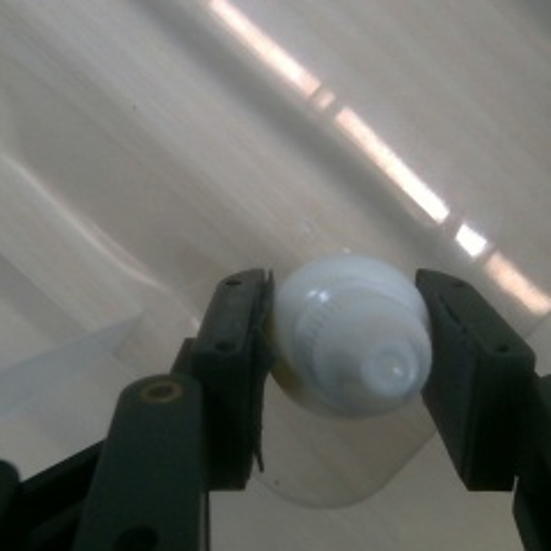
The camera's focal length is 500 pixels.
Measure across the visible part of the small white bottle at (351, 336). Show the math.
Physical size ≈ 2.8 cm
Opposite edges: (351, 255), (351, 416)
Apparent size = 416 − 255 = 161 px
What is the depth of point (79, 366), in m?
0.158
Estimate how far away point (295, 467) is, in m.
0.160
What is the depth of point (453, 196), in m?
0.152
